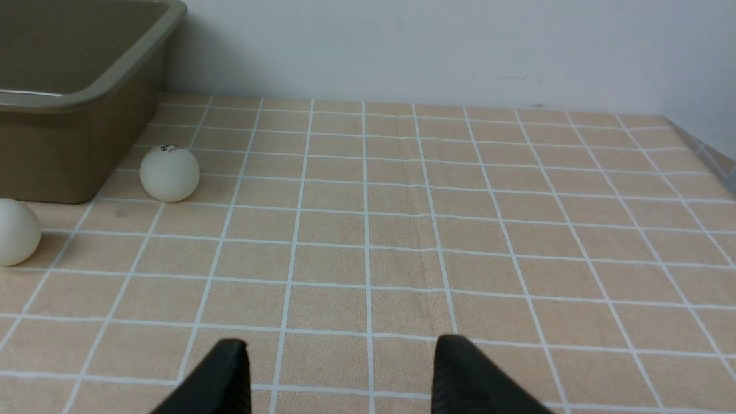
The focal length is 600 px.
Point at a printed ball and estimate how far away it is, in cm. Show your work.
Location: (168, 164)
Edge pixels: (141, 165), (198, 182)
Apparent size = sqrt((198 - 141)^2 + (182 - 165)^2) = 59 px
True size ≈ 3.9 cm
Distance from the camera = focal length * true size / apparent size = 600 * 3.9 / 59 = 39.7 cm
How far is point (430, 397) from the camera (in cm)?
30.2
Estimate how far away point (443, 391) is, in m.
0.108
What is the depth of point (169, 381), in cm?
30.2
